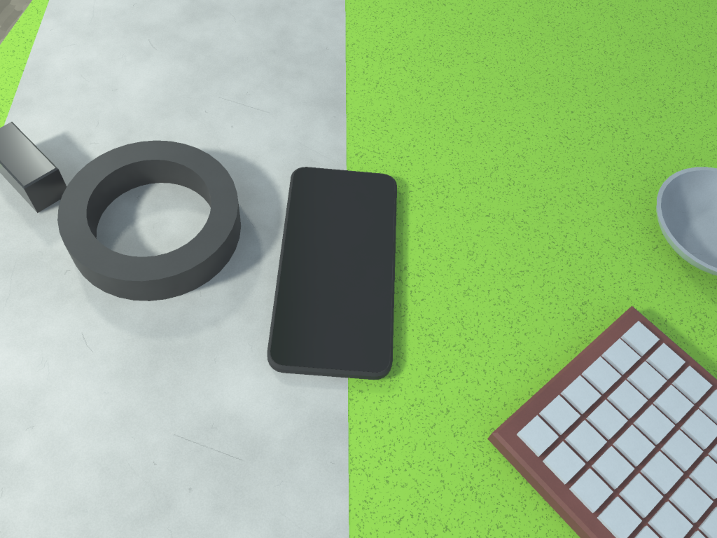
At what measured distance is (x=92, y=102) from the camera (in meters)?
0.492

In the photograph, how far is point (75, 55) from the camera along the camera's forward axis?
20.34 inches

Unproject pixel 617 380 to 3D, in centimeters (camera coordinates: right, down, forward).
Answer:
(15.2, 6.5, 38.9)

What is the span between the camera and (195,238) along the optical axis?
40.7cm

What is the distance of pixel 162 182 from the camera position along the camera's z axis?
1.500 ft

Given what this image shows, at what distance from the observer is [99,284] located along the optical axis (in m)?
0.403

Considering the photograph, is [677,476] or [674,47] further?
[674,47]

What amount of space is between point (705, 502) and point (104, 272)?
14.00 inches

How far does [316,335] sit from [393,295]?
2.20 inches

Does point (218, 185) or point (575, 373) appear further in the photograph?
point (218, 185)

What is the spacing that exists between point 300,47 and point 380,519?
1.212 feet

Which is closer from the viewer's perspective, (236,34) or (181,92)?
(181,92)

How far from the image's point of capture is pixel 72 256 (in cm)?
39.8

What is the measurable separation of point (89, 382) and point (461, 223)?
256mm

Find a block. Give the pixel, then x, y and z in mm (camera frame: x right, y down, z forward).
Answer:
(29, 169), at (-209, -63, 422)

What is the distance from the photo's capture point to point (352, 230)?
43.9 centimetres

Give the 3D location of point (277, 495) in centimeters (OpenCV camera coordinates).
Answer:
(-4.3, 12.0, 35.4)

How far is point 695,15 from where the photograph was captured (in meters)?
0.602
